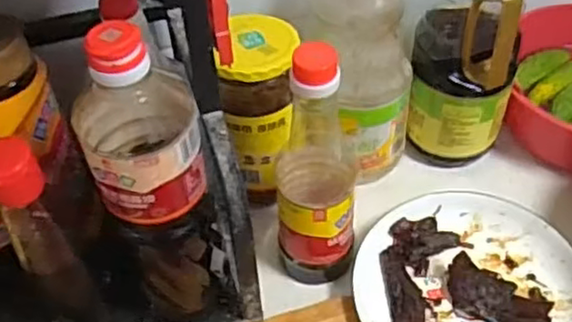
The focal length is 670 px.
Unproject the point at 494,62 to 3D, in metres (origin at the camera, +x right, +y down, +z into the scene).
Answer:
(0.183, -0.087, 0.585)

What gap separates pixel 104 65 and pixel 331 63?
0.151 metres

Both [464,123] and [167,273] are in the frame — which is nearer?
[167,273]

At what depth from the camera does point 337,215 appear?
54.6 centimetres

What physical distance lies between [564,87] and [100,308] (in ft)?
1.730

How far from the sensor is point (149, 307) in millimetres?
573

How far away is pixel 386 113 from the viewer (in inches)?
24.24

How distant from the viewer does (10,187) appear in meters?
0.427

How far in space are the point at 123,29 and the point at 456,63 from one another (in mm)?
331

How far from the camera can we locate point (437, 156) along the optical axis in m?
0.690

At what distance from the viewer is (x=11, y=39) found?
18.39 inches

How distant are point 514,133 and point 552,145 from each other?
41mm

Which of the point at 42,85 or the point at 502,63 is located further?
the point at 502,63

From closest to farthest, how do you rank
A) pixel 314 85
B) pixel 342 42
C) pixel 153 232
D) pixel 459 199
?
1. pixel 314 85
2. pixel 153 232
3. pixel 342 42
4. pixel 459 199

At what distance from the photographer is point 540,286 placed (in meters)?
0.591

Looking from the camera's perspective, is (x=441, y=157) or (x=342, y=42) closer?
(x=342, y=42)

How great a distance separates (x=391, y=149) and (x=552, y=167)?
183 mm

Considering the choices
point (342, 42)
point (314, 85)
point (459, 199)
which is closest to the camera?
point (314, 85)

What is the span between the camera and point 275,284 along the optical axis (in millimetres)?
598

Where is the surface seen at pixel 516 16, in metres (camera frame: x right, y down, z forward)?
(0.190, -0.119, 0.549)

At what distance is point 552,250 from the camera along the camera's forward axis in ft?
1.961

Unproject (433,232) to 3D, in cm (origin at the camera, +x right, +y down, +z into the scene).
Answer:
(13.8, 6.7, 62.6)

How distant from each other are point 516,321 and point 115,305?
33.9cm
